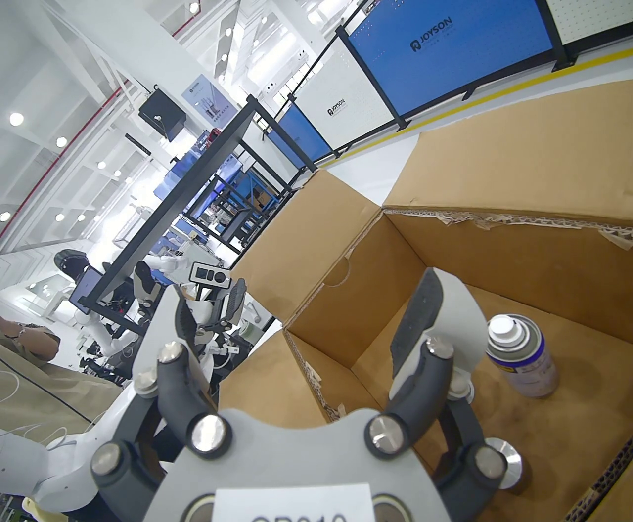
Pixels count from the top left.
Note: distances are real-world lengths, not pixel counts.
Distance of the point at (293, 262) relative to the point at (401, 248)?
0.17 meters

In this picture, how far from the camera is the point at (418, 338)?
0.08 meters

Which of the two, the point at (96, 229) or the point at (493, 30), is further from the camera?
The point at (96, 229)

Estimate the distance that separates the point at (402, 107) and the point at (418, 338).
3.10 meters

